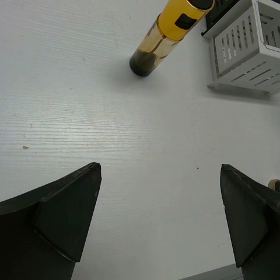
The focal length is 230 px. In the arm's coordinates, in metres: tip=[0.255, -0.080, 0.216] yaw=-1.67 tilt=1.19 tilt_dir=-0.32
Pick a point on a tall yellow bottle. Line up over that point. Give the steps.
Tall yellow bottle: at (169, 32)
Where the gripper would land: (95, 184)
Error right in the image ~ 0.046 m
Error up in the image ~ 0.174 m
Image right, in the arm's axes = (cos(yaw), sin(yaw)) = (cos(-1.67), sin(-1.67)) = (-0.099, -0.995)
Image up, in the arm's axes = (-sin(yaw), cos(yaw)) = (0.995, -0.099)
Move = error right * image right + error up * image up = 0.046 * (-0.099, -0.995) + 0.174 * (0.995, -0.099) = (0.169, -0.063) m
New position = tip + move = (0.255, -0.080) + (0.169, -0.063) = (0.424, -0.143) m
Length of the move = sqrt(0.169**2 + (-0.063)**2) = 0.180 m
Lined up before the move (within 0.02 m)? 0.180 >= 0.02, so no
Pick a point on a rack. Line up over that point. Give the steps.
Rack: at (265, 49)
Where the gripper would land: (95, 184)
Error right in the image ~ 0.206 m
Error up in the image ~ 0.200 m
Image right, in the arm's axes = (cos(yaw), sin(yaw)) = (cos(-1.67), sin(-1.67)) = (-0.099, -0.995)
Image up, in the arm's axes = (-sin(yaw), cos(yaw)) = (0.995, -0.099)
Move = error right * image right + error up * image up = 0.206 * (-0.099, -0.995) + 0.200 * (0.995, -0.099) = (0.179, -0.225) m
New position = tip + move = (0.255, -0.080) + (0.179, -0.225) = (0.434, -0.305) m
Length of the move = sqrt(0.179**2 + (-0.225)**2) = 0.288 m
Lined up before the move (within 0.02 m)? 0.288 >= 0.02, so no
